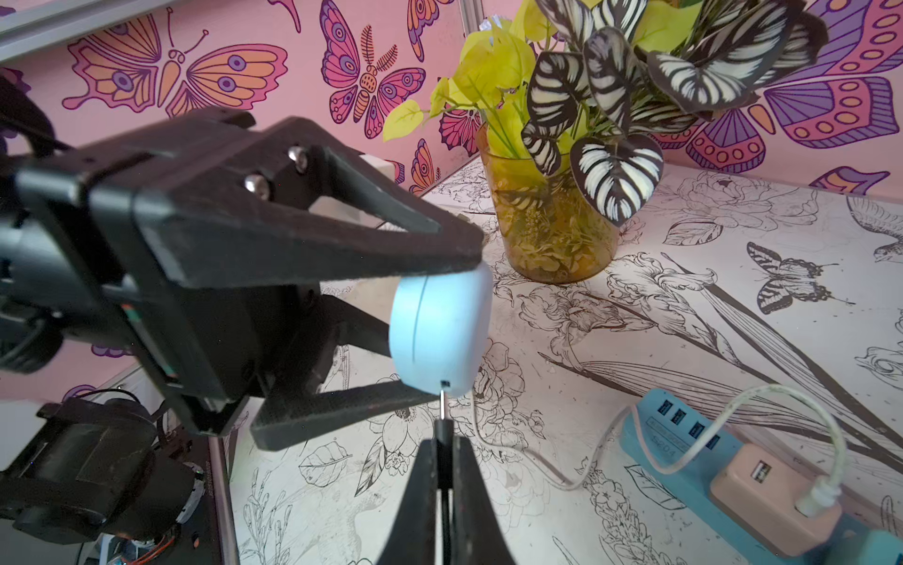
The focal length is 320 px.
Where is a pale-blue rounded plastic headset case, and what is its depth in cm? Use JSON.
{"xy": [440, 327], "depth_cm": 8.9}
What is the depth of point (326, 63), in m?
0.540
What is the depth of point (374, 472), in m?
0.305
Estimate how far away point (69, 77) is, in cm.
38.7
